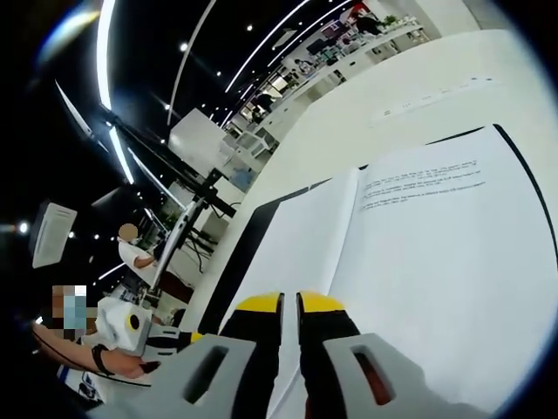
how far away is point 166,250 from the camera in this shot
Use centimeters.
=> 42 centimeters
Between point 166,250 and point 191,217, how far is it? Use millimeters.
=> 123 millimeters
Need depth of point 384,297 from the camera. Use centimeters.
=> 11 centimeters
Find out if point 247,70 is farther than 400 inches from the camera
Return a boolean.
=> false
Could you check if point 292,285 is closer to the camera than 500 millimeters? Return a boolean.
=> true
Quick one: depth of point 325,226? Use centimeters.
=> 21 centimeters
